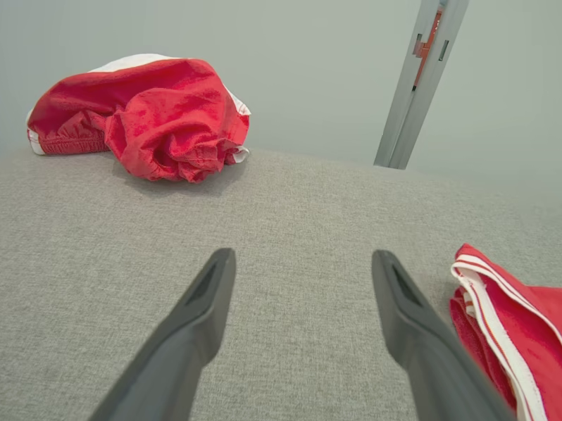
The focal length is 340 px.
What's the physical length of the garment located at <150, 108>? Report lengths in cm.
20.8
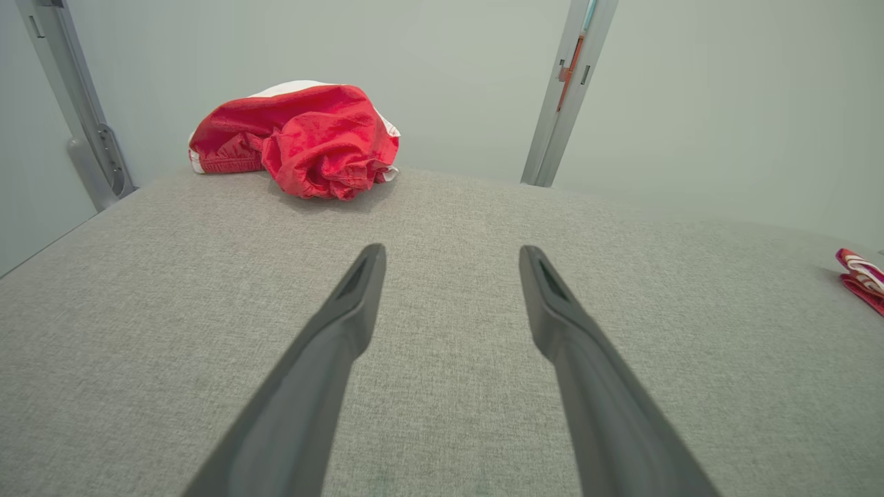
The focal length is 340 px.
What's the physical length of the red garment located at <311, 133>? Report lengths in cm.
21.5
